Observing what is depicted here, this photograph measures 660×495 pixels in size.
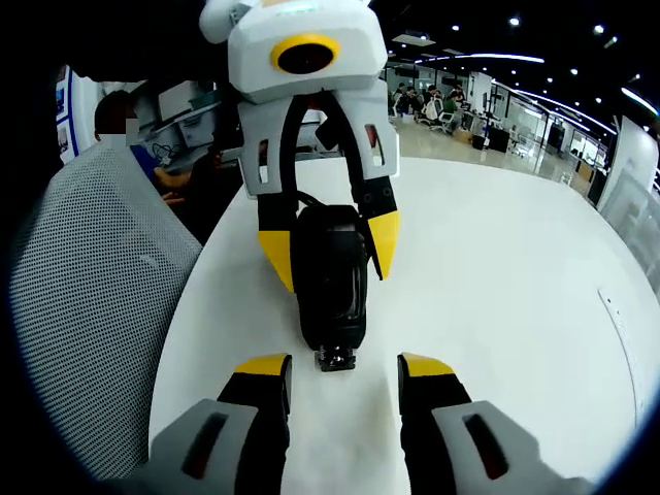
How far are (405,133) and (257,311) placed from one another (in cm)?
404.2

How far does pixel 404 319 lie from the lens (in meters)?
0.170

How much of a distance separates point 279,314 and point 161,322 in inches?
5.94

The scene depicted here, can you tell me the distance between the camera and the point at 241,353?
0.150m

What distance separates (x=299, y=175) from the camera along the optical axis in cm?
39.3

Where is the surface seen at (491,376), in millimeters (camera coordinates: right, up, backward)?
(121, -97, -120)

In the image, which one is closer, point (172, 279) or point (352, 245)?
point (352, 245)

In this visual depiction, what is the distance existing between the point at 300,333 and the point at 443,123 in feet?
16.204

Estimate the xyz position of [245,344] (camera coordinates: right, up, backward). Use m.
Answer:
(-0.075, -0.074, -0.156)

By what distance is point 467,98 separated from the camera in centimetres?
339.2

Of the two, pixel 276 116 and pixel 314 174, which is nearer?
pixel 276 116

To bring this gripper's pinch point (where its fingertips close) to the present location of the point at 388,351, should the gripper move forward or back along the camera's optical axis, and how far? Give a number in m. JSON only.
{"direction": "forward", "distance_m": 0.025}

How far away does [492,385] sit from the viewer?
0.378 ft

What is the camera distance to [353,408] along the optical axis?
0.119 meters

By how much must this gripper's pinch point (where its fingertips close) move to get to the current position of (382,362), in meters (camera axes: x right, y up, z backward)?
(0.028, -0.018, -0.018)

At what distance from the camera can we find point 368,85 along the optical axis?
9.6 cm

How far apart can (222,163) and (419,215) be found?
876 mm

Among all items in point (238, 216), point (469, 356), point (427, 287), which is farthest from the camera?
point (238, 216)

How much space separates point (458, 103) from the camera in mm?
3406

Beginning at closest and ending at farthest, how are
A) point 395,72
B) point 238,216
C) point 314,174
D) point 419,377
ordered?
1. point 419,377
2. point 238,216
3. point 314,174
4. point 395,72

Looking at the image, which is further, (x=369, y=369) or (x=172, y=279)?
(x=172, y=279)

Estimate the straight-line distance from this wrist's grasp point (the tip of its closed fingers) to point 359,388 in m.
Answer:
0.033

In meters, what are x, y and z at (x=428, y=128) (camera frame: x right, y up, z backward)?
(1.893, 2.627, -3.747)

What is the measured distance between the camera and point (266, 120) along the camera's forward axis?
106 millimetres

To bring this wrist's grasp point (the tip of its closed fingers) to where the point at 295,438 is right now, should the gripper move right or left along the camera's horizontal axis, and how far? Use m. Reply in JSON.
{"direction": "left", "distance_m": 0.032}

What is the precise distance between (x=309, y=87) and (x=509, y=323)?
243 mm
